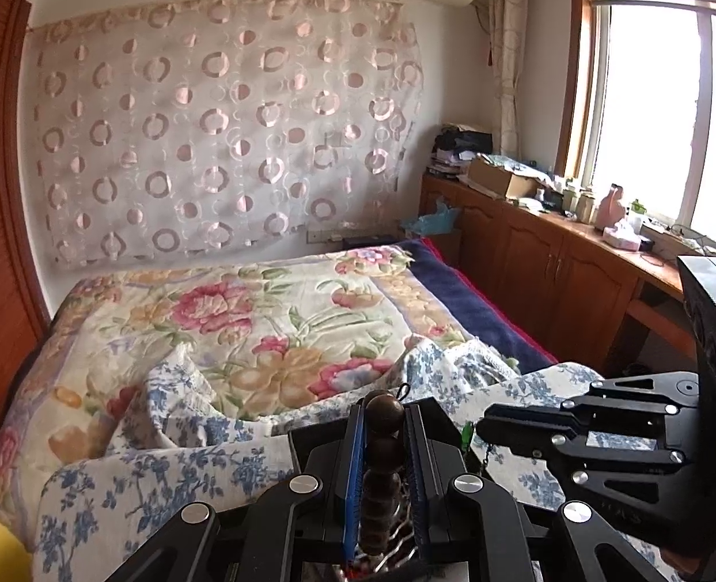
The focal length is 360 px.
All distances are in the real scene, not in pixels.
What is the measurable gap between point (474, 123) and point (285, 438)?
93.17 inches

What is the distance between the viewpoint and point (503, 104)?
1782mm

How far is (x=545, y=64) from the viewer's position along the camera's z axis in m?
1.56

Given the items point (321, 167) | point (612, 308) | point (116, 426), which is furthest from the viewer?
point (321, 167)

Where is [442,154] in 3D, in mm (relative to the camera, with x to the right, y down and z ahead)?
(521, -878, 2098)

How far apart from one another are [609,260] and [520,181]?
0.66 meters

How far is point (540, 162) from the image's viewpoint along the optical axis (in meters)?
1.80

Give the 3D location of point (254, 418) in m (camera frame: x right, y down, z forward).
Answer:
(-0.214, 0.253, 0.665)

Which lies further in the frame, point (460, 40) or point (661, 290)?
point (460, 40)

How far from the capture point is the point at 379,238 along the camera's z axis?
85.95 inches

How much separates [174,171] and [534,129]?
204.9 cm

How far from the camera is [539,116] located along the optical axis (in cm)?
172.1

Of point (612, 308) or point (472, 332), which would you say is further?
point (612, 308)

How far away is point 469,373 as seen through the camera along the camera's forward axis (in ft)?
2.62

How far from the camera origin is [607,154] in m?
1.48

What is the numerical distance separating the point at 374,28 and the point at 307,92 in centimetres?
56.6

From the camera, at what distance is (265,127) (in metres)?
1.76

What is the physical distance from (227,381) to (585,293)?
133.3 cm

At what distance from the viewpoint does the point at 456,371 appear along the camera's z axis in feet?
2.30

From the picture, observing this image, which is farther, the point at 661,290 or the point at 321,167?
the point at 321,167

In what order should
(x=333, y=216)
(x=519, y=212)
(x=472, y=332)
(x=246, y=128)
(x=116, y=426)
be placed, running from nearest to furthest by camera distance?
(x=116, y=426) < (x=472, y=332) < (x=519, y=212) < (x=246, y=128) < (x=333, y=216)

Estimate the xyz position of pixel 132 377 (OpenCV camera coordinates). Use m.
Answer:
(-0.572, 0.199, 0.740)

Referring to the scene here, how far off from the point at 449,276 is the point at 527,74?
1516 millimetres
